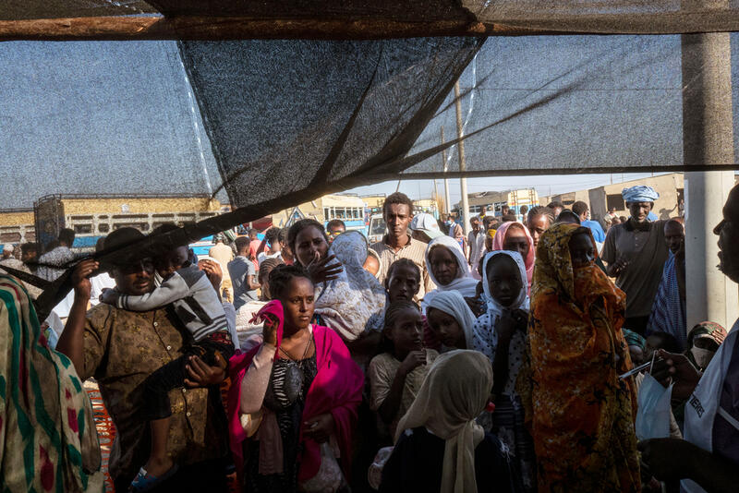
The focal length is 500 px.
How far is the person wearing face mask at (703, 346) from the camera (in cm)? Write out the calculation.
Edge pixels: (718, 323), (692, 363)
Real size ≈ 32.1 cm
Size in the image = sqrt((718 - 692)^2 + (363 - 323)^2) = 48 px
Distance from the camera = focal length * real size / size in the image = 500 * 32.1 / 48 = 334.4 cm
